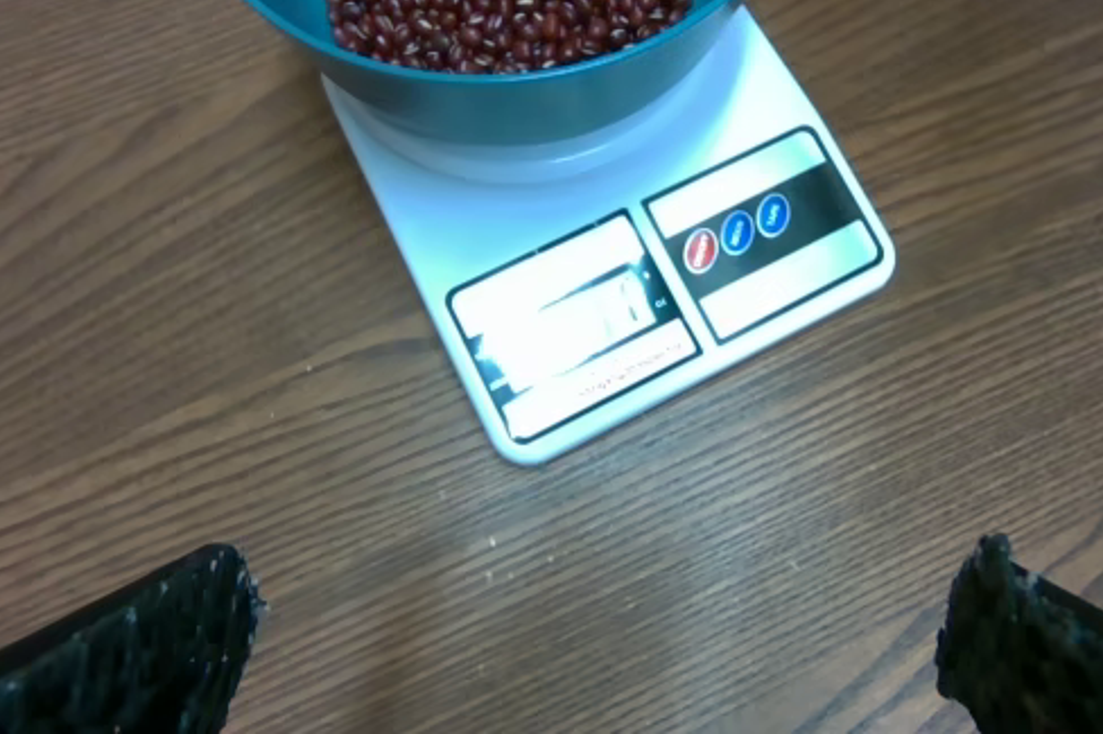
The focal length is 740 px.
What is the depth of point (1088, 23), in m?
0.300
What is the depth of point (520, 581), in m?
0.236
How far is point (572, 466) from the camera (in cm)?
24.6
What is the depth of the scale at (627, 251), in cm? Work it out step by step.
Physical size ~ 15.2 cm
Edge pixels: (414, 281), (800, 89)
Size in the image = sqrt((800 - 414)**2 + (281 - 89)**2) = 431 px
Depth = focal length * physical size / size in the image = 740 * 15.2 / 431 = 26.1 cm
